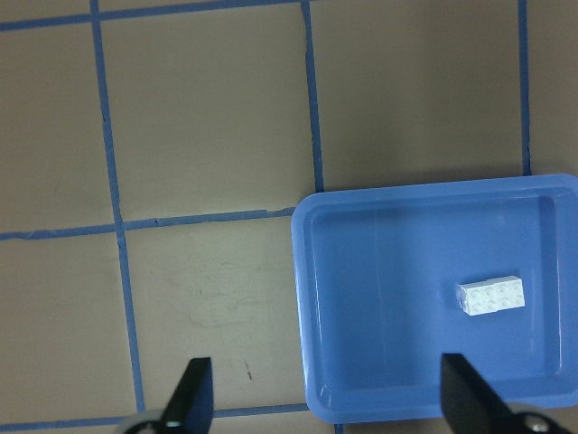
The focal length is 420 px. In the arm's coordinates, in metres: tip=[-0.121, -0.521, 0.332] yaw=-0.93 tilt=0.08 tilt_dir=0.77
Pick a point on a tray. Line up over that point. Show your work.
Tray: pixel (384, 255)
Where the gripper would land: (308, 261)
Error right in the picture ≈ 0.090 m
Error up in the picture ≈ 0.002 m
Picture right, in the arm's axes = (cos(yaw), sin(yaw)) = (cos(-0.93), sin(-0.93)) = (0.598, -0.802)
Picture up, in the arm's axes = (-sin(yaw), cos(yaw)) = (0.802, 0.598)
Move = error right * picture right + error up * picture up = 0.090 * (0.598, -0.802) + 0.002 * (0.802, 0.598) = (0.055, -0.071) m
Goal = tip + move = (-0.121, -0.521) + (0.055, -0.071) = (-0.066, -0.592) m
Length of the move = sqrt(0.055^2 + (-0.071)^2) = 0.090 m
Lined up before moving (within 0.02 m)? 0.090 >= 0.02, so no
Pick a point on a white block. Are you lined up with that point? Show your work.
White block: pixel (502, 293)
Where the gripper would land: (308, 261)
Error right in the picture ≈ 0.219 m
Error up in the picture ≈ -0.041 m
Picture right, in the arm's axes = (cos(yaw), sin(yaw)) = (cos(-0.93), sin(-0.93)) = (0.598, -0.802)
Picture up, in the arm's axes = (-sin(yaw), cos(yaw)) = (0.802, 0.598)
Move = error right * picture right + error up * picture up = 0.219 * (0.598, -0.802) + (-0.041) * (0.802, 0.598) = (0.098, -0.200) m
Goal = tip + move = (-0.121, -0.521) + (0.098, -0.200) = (-0.023, -0.721) m
Length of the move = sqrt(0.098^2 + (-0.200)^2) = 0.223 m
Lined up (within 0.02 m)? 0.223 >= 0.02, so no
